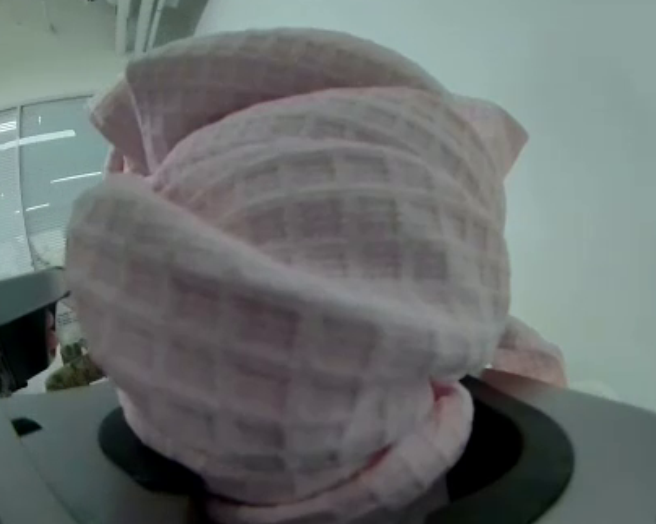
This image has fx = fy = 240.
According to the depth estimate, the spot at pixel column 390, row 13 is 0.32 metres from the camera.
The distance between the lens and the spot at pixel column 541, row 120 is 0.24 metres.
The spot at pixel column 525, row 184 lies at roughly 0.28 metres from the camera.
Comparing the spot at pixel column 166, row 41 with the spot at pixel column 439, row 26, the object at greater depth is the spot at pixel column 166, row 41.
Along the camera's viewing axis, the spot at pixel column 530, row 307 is 0.31 metres out.
